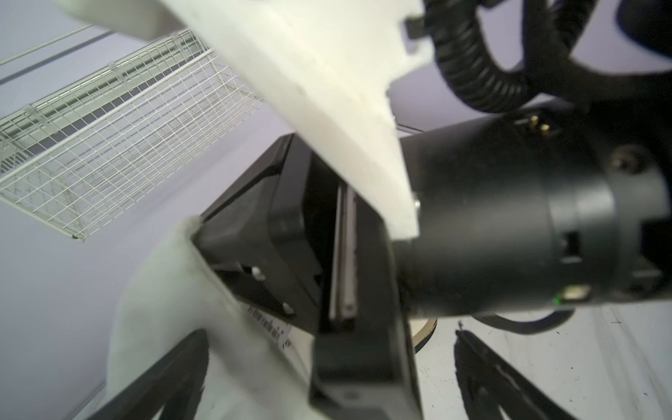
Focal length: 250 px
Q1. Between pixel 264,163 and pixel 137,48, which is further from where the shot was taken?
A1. Pixel 137,48.

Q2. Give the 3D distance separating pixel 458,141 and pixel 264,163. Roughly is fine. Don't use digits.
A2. Six centimetres.

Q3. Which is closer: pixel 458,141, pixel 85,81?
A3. Pixel 458,141.

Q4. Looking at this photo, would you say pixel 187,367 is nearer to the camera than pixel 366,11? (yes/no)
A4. No.

